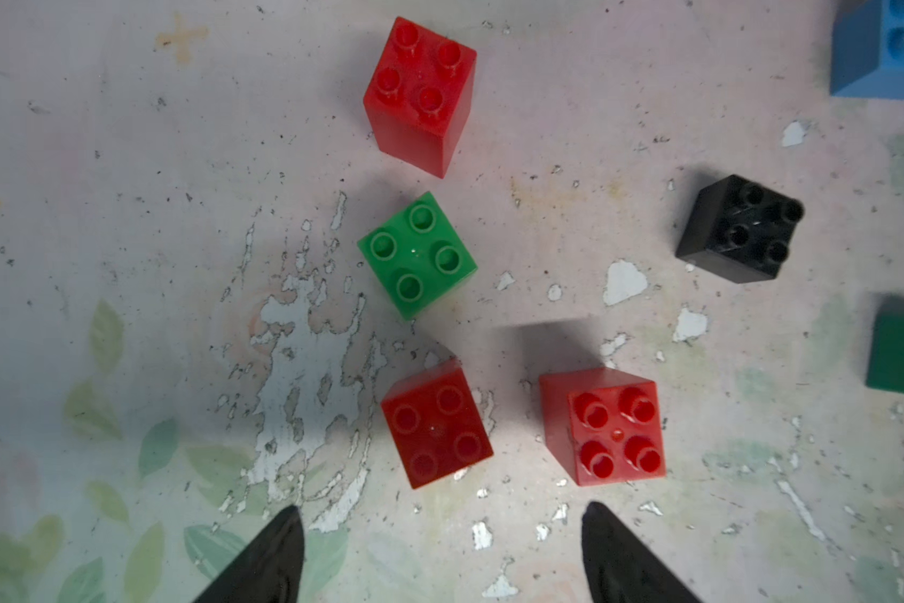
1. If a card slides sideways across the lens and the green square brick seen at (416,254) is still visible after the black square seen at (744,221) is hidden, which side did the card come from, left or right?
Right
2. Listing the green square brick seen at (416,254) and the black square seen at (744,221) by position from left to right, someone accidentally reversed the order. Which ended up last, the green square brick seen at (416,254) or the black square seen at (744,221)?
The green square brick
